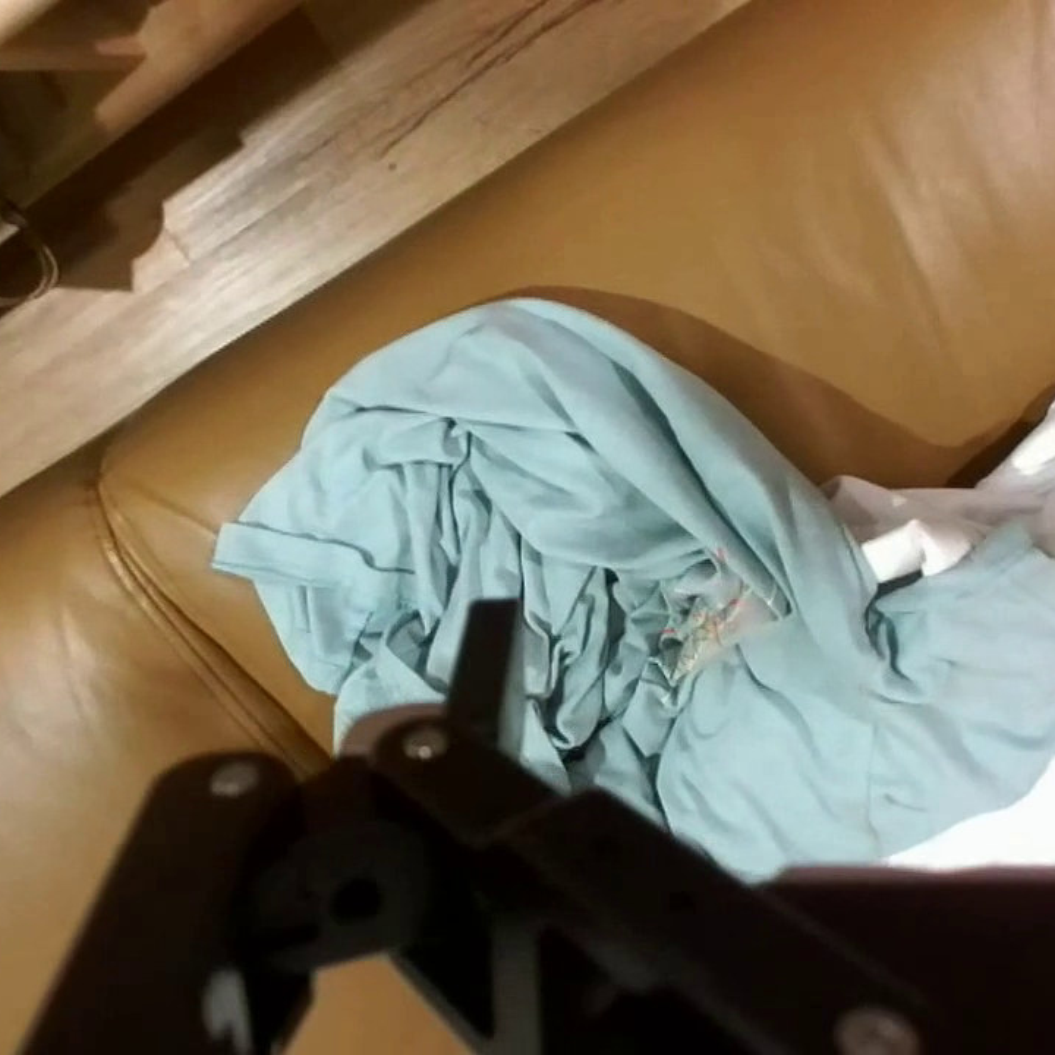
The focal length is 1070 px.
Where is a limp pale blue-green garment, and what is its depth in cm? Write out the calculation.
Position in the image: (523, 466)
Edges: (302, 444), (1009, 802)
Size in the image = sqrt((1009 - 302)^2 + (802 - 444)^2) = 792 px
Real size: about 35.4 cm
Distance = focal length * real size / size in the image = 1070 * 35.4 / 792 = 47.8 cm
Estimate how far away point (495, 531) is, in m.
0.462
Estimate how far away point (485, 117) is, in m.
0.890
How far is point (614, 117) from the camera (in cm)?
48.7
